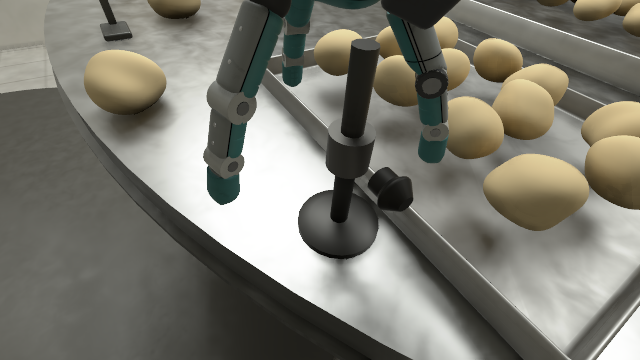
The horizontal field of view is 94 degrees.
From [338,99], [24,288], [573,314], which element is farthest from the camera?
[24,288]

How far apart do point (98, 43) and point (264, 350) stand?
1009 mm

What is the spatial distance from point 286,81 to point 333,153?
0.255ft

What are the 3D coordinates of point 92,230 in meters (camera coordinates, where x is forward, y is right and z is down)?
(1.312, -0.996, 0.221)

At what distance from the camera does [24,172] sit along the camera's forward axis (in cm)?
152.8

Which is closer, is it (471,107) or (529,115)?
(471,107)

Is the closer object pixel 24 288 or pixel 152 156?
pixel 152 156

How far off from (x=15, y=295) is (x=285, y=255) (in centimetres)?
136.7

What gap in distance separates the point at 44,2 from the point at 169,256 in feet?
8.71

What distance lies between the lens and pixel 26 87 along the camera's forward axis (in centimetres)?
209.9

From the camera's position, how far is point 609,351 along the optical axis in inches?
11.30

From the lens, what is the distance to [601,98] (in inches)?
25.19

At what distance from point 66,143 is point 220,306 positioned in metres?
1.39

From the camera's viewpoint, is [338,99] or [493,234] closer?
[493,234]

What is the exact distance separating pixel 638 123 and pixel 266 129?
0.51 m

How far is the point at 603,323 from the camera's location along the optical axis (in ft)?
0.93

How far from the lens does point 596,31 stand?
3.045 ft

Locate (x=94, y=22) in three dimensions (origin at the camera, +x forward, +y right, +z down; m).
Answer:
(0.788, -0.593, -0.414)

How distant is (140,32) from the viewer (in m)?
0.76

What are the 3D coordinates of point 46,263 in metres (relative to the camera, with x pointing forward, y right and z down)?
(1.196, -1.091, 0.333)

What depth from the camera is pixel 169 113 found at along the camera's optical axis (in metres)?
0.52

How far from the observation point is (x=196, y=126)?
0.50 metres

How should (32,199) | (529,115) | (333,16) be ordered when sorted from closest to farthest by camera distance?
(529,115)
(333,16)
(32,199)
